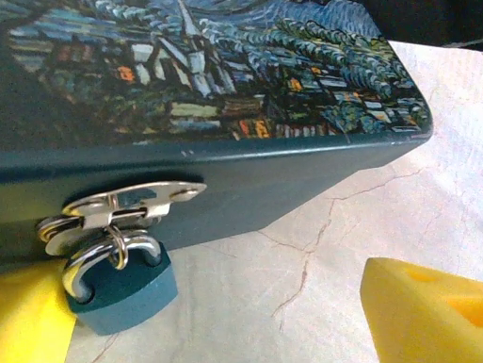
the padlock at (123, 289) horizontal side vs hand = left
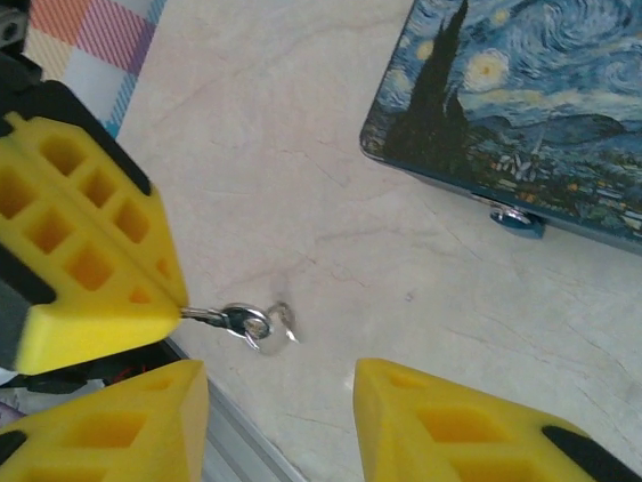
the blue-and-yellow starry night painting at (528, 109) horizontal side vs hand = right
